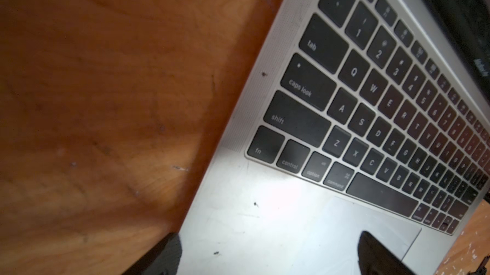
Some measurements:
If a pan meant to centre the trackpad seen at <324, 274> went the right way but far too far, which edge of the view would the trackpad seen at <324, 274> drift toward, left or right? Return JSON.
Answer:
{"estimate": "left"}
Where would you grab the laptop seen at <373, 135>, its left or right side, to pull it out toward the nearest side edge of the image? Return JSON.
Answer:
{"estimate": "right"}
